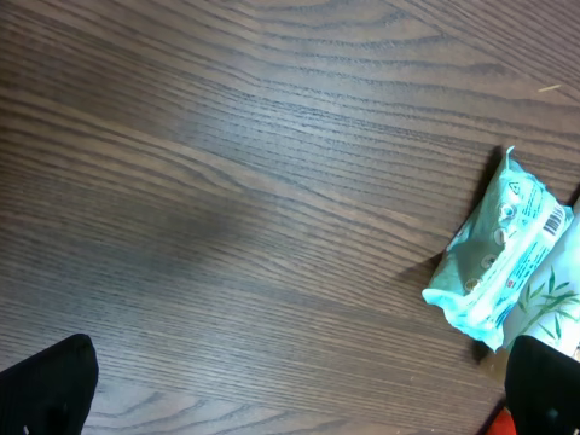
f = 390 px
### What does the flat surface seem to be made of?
Wood, or a wood-look finish

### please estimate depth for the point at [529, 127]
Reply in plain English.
The estimated depth of the point at [529, 127] from the camera is 281 millimeters.

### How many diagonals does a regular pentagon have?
A regular pentagon has five diagonals.

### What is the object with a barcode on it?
A teal soft plastic packet

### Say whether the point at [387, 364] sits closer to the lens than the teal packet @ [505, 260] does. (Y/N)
N

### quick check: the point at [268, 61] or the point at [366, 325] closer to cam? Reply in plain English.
Looking at the point at [268, 61] and the point at [366, 325], the camera sits closer to the point at [268, 61].

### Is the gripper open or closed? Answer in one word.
Open

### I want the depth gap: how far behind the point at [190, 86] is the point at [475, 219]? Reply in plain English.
In this image, the point at [475, 219] is behind the point at [190, 86] by roughly 53 millimeters.

